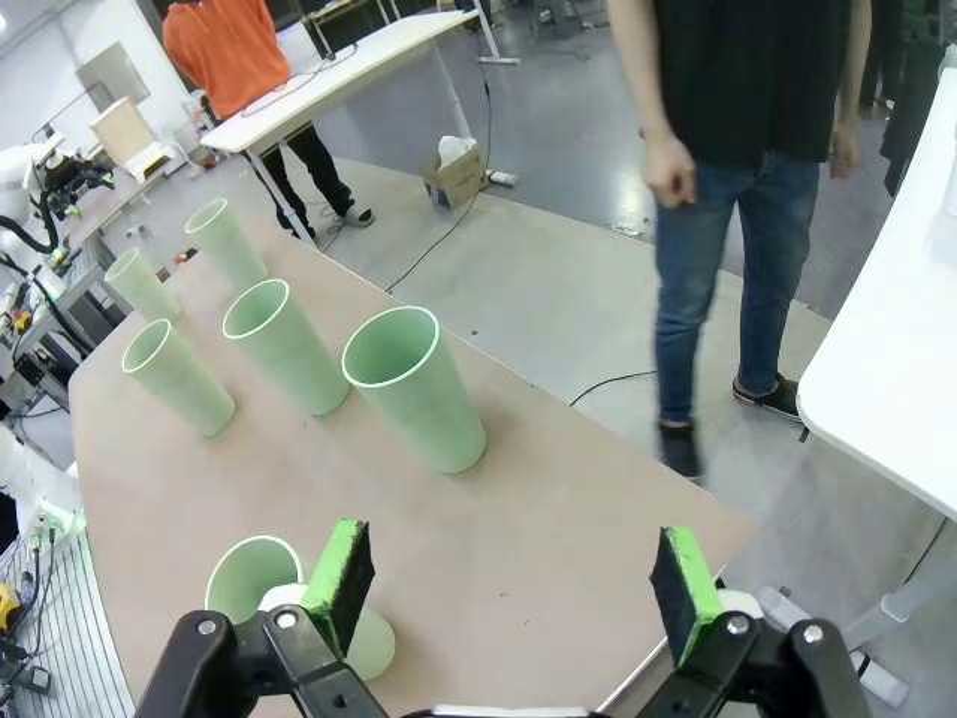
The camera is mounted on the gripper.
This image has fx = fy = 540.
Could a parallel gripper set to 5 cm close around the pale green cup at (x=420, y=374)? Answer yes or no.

no

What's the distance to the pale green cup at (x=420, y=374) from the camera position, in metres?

0.419 m

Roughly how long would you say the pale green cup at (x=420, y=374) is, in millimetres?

166 mm

